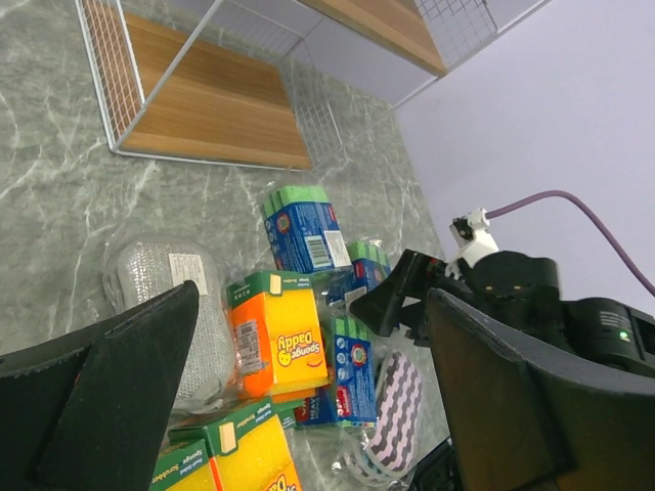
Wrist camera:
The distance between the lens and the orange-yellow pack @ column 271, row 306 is 16.0in.
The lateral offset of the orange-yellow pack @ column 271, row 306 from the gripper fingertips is 2.0in to the left.
